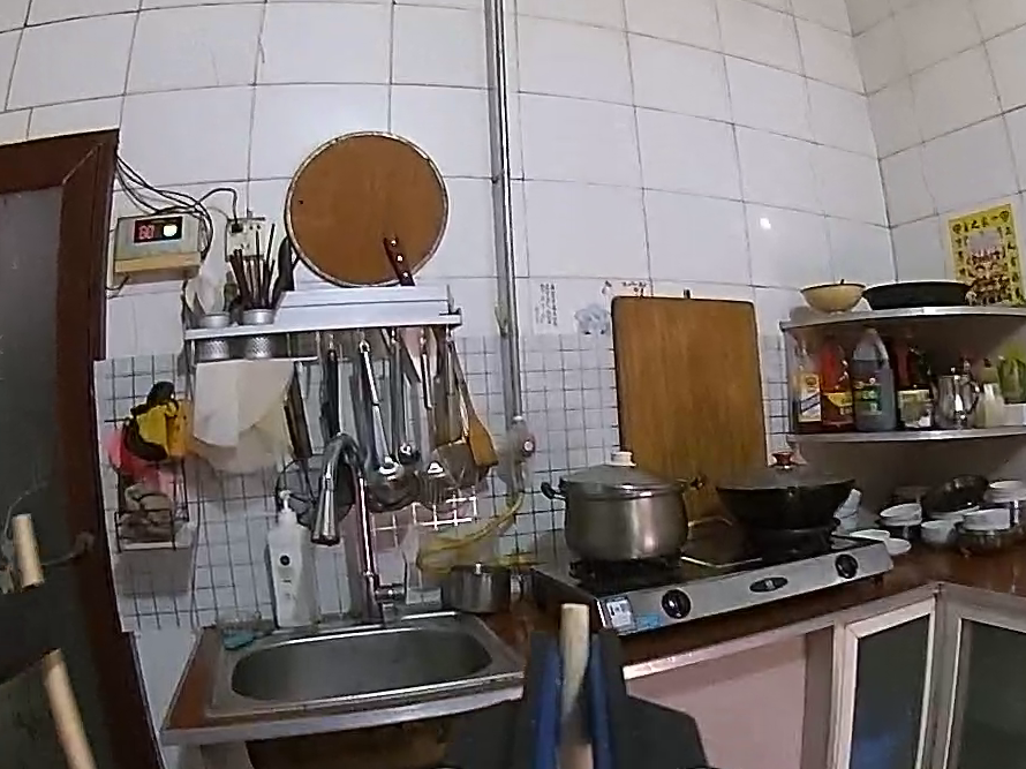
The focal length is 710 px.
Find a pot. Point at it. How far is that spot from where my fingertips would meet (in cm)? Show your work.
Where the fingertips would meet: pixel (575, 660), depth ≈ 12.9 cm
Pot: pixel (626, 511), depth ≈ 131.0 cm
Forward = object depth - fingertip depth = 131.0 - 12.9 = 118.1 cm
Right of the fingertips ≈ 10.5 cm
Down from the fingertips ≈ 5.0 cm
Total distance = √(forward² + right² + down²) = √(118.1² + 10.5² + 5.0²) = 118.7 cm
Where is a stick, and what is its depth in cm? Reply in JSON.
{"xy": [57, 683], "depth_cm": 14.5}
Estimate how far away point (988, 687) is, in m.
1.289
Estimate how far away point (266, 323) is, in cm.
133.1
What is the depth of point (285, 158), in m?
1.407
